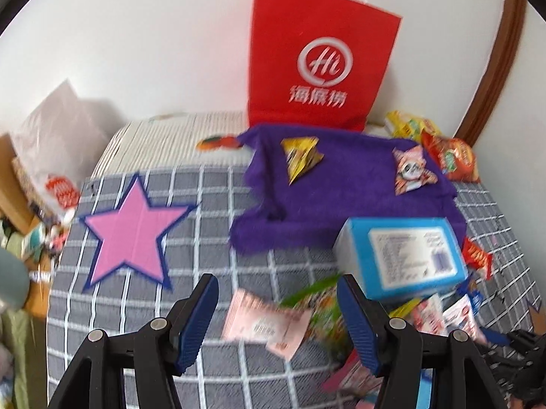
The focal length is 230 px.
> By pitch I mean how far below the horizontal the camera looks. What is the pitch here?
About 50 degrees
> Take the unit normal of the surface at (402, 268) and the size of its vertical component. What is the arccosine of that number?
About 5 degrees
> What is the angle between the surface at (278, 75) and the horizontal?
About 86 degrees
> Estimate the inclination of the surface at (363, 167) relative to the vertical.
About 87 degrees
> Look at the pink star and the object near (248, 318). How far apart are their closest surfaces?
About 73 mm
